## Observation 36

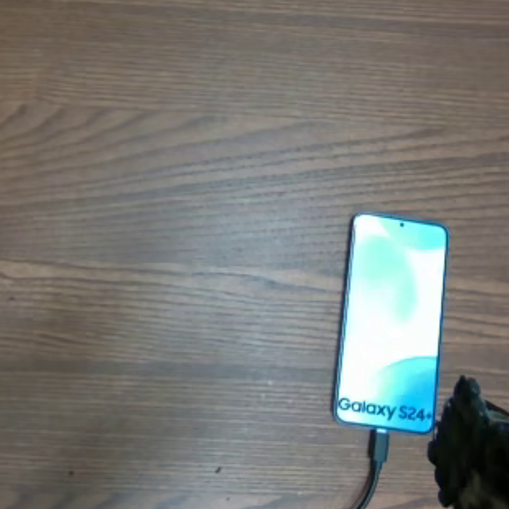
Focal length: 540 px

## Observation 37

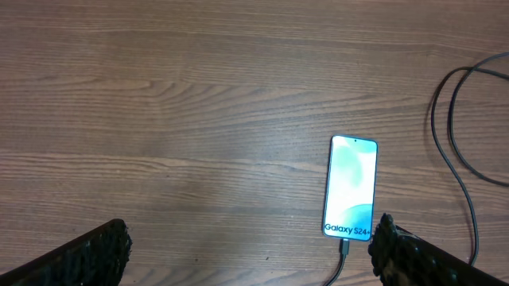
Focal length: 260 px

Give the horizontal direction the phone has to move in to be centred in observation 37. Left.
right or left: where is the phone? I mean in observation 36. Right.
